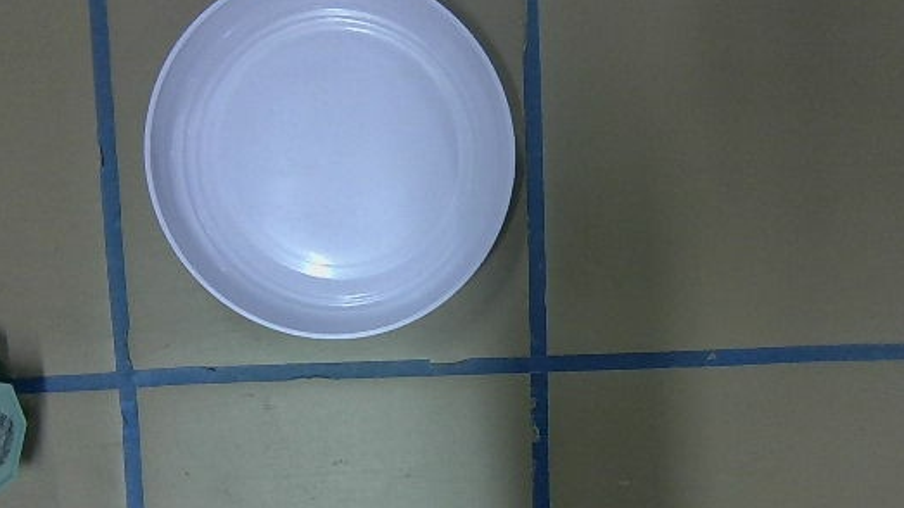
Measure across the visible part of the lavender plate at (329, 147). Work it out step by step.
Actual size ≈ 20.1 cm
Opposite edges: (144, 151), (514, 151)
Size in the image = 514 − 144 = 370 px
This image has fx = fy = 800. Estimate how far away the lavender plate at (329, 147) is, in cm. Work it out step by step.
Depth = focal length × actual size / size in the image = 800 × 20.1 / 370 = 43.5 cm
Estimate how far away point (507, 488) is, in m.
0.48
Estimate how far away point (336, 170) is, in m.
0.45
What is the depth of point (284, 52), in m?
0.45
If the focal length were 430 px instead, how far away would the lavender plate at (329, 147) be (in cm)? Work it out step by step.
Depth = focal length × actual size / size in the image = 430 × 20.1 / 370 = 23.4 cm
